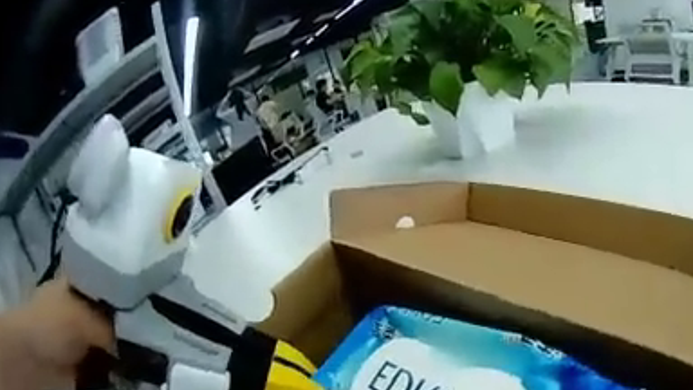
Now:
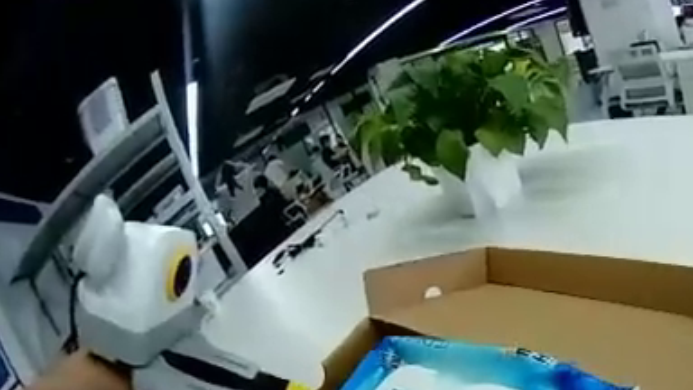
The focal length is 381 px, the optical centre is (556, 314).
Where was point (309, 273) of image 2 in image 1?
[285, 207]
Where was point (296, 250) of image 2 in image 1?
[276, 186]
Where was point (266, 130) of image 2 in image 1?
[263, 71]
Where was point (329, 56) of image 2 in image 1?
[335, 0]
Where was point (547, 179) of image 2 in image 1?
[543, 128]
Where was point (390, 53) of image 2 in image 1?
[398, 3]
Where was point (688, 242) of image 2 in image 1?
[689, 203]
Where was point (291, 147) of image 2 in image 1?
[286, 89]
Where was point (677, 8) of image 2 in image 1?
out of view
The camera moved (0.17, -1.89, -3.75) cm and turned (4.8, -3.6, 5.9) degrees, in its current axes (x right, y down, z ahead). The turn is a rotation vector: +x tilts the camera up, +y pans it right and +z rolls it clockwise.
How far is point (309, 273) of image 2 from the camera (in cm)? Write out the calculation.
Same point in image 1: (285, 207)
Lens distortion: too large to triangulate
Depth by eye ≈ 78.0 cm
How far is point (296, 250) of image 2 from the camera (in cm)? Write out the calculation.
Same point in image 1: (276, 186)
Lens distortion: too large to triangulate
Depth by eye ≈ 98.5 cm
